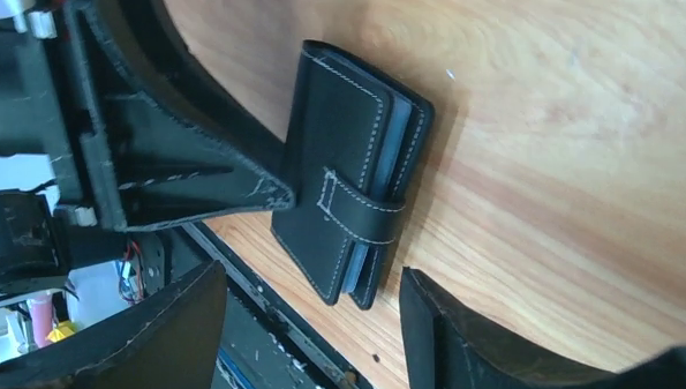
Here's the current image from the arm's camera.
depth of the spot at pixel (284, 276) Answer: Close to 30.0 centimetres.
Depth-wise, which is further back, the spot at pixel (467, 165) or the spot at pixel (450, 336)? Answer: The spot at pixel (467, 165), by depth.
Is distance camera to the spot at pixel (339, 152) smaller than 30 centimetres? Return a boolean. Answer: true
What distance separates the spot at pixel (352, 225) from the camera? Answer: It's 21.1 centimetres away.
